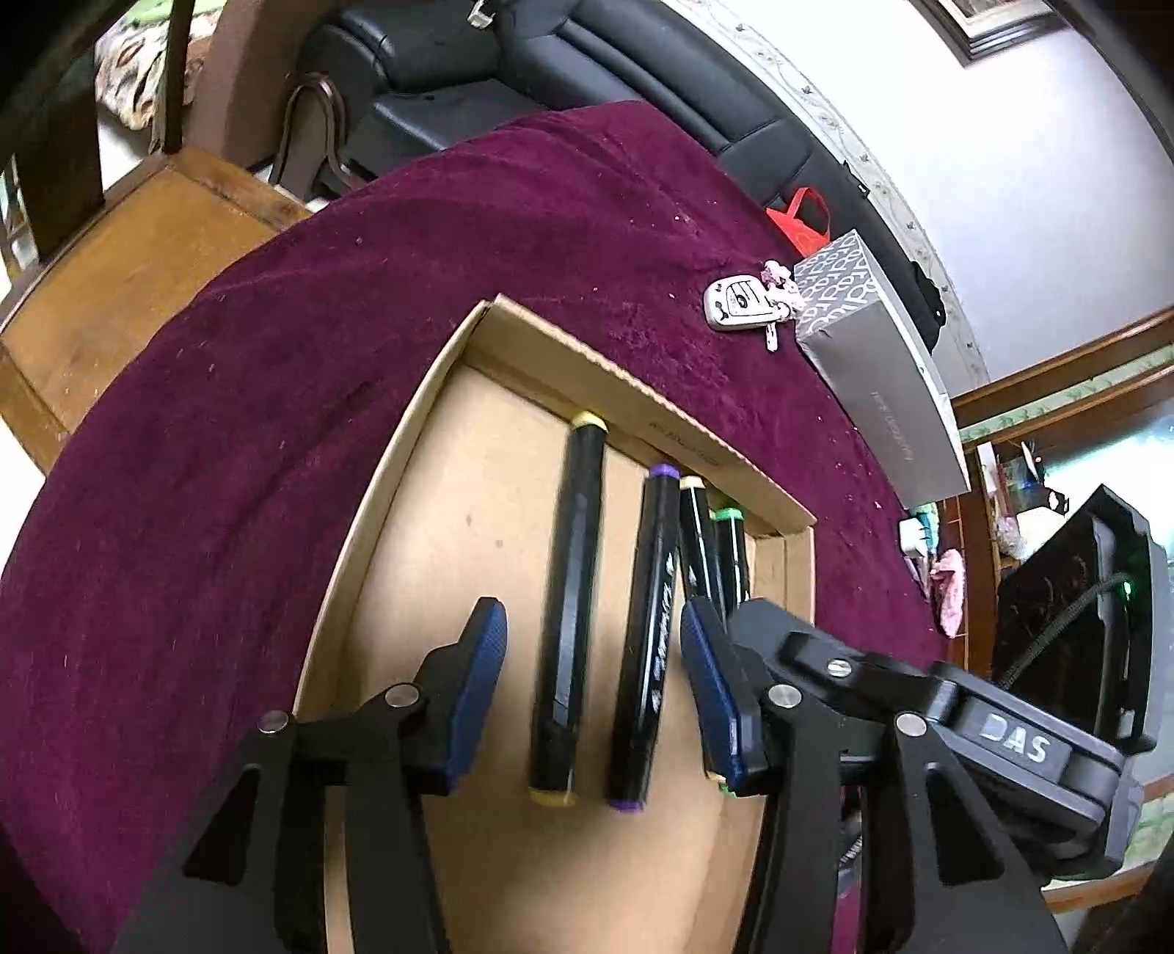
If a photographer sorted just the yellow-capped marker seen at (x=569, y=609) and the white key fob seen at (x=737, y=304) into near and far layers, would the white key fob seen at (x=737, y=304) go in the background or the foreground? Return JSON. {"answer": "the background"}
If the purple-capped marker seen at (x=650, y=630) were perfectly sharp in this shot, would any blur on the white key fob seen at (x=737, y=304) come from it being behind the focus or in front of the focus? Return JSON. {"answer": "behind the focus"}
